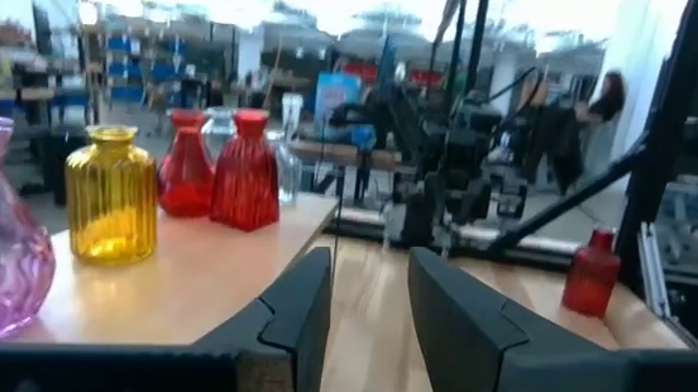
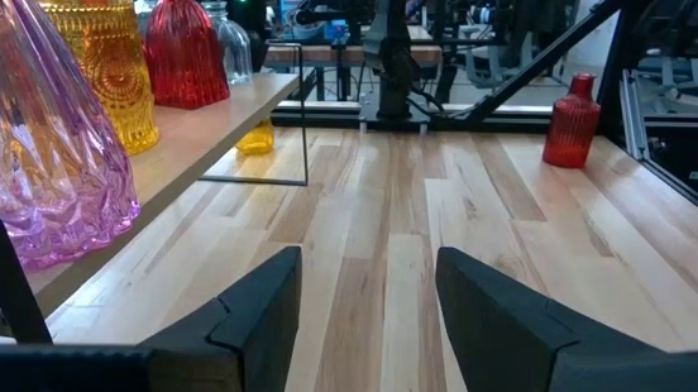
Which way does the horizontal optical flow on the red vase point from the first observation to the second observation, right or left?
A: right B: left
A

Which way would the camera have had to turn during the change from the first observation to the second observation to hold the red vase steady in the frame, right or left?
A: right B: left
A

